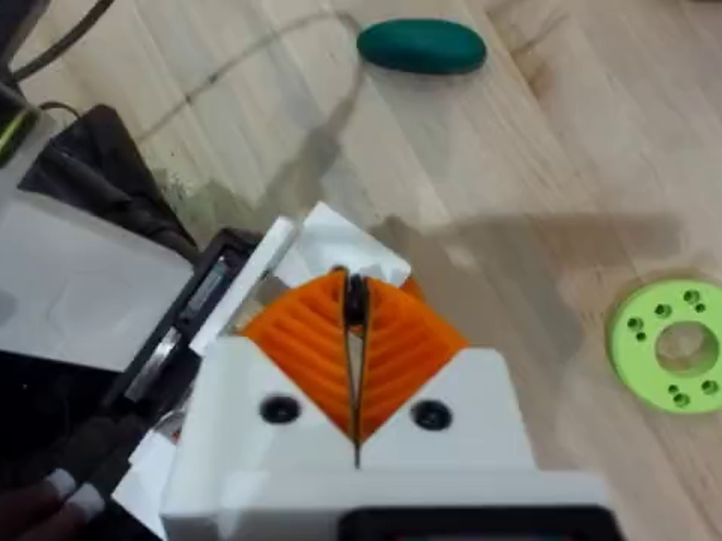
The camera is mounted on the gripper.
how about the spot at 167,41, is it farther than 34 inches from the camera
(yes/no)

No.

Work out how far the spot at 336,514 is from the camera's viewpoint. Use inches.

3.6 inches.

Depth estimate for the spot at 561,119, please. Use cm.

38.4 centimeters.

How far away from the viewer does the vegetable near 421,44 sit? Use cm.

37.2 centimeters.

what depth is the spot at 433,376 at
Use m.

0.127 meters.

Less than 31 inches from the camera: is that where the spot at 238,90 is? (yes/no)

Yes.

